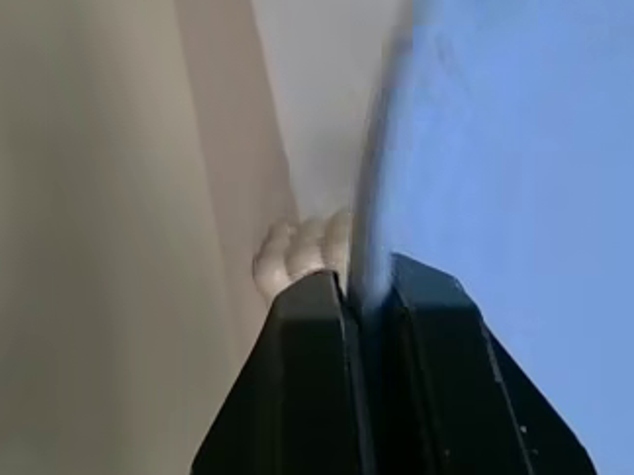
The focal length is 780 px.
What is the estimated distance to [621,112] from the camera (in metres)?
0.12

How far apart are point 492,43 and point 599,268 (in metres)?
0.04

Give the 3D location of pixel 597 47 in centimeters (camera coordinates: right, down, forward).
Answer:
(4.3, -2.9, 12.1)

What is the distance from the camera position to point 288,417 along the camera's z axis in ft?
0.22

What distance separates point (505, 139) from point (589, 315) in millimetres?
31

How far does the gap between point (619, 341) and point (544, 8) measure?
0.05 m

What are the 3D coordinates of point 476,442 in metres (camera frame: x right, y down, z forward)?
(0.013, 0.017, 0.066)

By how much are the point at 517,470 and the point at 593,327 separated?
0.206 ft

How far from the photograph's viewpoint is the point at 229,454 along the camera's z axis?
67 mm

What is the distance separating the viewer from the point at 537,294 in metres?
0.12

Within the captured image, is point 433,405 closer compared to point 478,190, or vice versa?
point 433,405

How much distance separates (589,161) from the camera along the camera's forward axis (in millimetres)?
122

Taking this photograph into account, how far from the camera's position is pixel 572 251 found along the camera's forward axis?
12.0cm

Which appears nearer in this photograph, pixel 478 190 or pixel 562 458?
pixel 562 458

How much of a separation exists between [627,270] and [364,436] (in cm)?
7.3

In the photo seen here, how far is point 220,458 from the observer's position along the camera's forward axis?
0.07 m

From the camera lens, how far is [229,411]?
7.1 centimetres

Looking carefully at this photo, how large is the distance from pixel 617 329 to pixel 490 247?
0.03 meters

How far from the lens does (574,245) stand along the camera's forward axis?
0.12 metres

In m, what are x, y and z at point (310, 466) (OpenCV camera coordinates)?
(-0.001, 0.019, 0.063)
